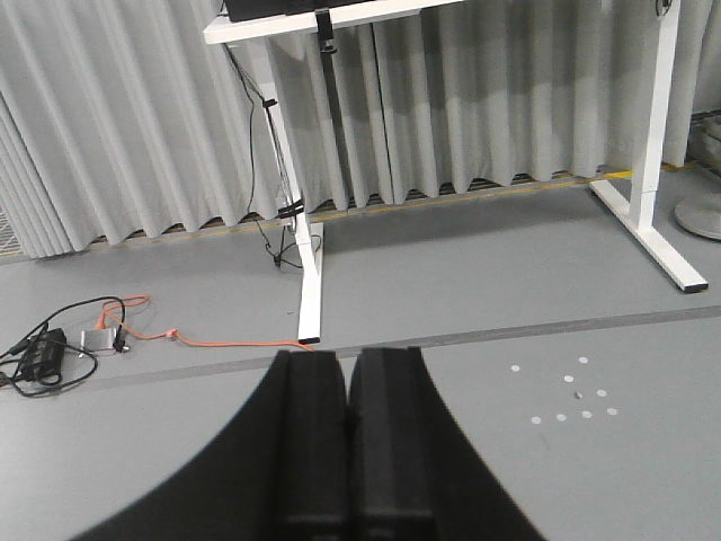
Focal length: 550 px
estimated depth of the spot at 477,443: 117 cm.
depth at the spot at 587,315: 146 cm.
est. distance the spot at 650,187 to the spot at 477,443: 98 cm.
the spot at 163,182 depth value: 213 cm.
